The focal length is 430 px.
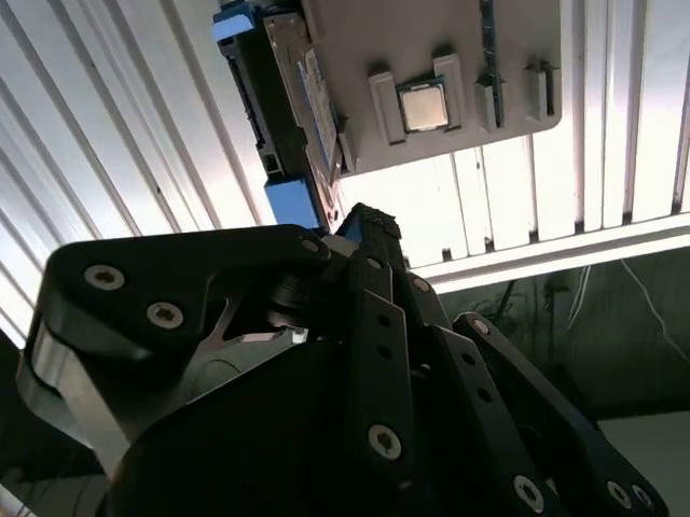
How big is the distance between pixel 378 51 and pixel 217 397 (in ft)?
0.986

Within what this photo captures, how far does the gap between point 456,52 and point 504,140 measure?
79 mm

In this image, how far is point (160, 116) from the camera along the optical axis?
350mm

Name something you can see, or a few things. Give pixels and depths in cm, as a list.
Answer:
- chip (423, 107): 32.0 cm
- disk (285, 97): 18.7 cm
- tray (432, 32): 30.1 cm

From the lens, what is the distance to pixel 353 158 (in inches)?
12.86

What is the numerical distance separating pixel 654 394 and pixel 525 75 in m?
1.832

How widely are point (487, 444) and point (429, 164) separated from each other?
12.41 inches

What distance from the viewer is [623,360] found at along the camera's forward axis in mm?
1559

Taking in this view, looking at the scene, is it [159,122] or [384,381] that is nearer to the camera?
[384,381]

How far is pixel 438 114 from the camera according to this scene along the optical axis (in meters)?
0.321

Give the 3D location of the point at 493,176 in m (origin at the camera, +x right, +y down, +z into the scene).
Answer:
(0.128, -0.069, 0.364)

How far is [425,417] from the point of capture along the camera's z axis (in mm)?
84

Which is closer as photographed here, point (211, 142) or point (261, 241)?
point (261, 241)

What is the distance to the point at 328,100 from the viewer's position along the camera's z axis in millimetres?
304

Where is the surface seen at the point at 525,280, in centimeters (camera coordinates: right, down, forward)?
(60.4, 7.9, 141.0)

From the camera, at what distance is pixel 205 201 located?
1.282ft

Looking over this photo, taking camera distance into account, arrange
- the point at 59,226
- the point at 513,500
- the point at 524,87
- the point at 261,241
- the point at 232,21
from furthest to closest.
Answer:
the point at 59,226
the point at 524,87
the point at 232,21
the point at 261,241
the point at 513,500

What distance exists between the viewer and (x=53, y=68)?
0.334 m
